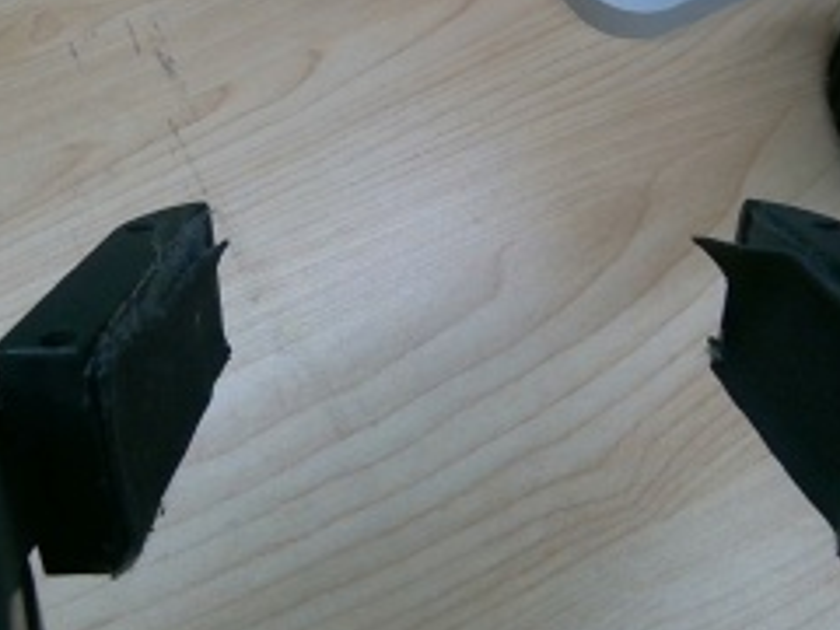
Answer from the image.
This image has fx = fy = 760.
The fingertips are 0.101 m off the table.
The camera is 0.194 m above the table.
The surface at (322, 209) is 0.000 m above the table.
